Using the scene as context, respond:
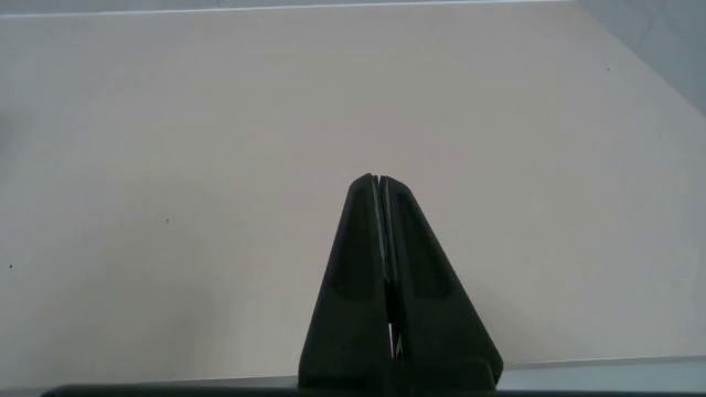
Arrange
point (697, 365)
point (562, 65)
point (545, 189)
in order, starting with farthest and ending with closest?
point (562, 65), point (545, 189), point (697, 365)

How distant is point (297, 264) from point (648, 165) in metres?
0.388

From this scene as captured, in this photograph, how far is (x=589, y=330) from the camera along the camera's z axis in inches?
11.20

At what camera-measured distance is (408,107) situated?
0.455 metres

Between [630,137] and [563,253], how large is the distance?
7.91 inches

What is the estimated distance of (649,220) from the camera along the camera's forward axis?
34.4 centimetres

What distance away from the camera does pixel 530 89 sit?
475mm

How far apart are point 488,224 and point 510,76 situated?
261mm

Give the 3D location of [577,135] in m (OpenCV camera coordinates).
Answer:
(0.266, -0.074, 0.419)

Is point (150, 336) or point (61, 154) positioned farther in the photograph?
point (61, 154)

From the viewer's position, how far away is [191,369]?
0.272m

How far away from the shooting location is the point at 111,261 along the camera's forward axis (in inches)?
12.78

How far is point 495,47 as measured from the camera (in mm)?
544

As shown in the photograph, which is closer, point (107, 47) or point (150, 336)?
point (150, 336)

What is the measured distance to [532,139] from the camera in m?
0.415

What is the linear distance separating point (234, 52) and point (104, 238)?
0.330 m

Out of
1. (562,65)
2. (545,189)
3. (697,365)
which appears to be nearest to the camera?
(697,365)

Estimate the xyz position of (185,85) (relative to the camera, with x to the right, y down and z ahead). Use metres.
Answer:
(-0.224, -0.153, 0.485)

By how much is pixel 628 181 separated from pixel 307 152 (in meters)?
0.343

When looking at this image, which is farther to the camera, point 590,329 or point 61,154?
point 61,154

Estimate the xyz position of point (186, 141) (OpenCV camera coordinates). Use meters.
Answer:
(-0.190, -0.066, 0.417)

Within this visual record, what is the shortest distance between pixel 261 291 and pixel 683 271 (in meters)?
0.368

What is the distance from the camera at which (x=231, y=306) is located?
301 mm
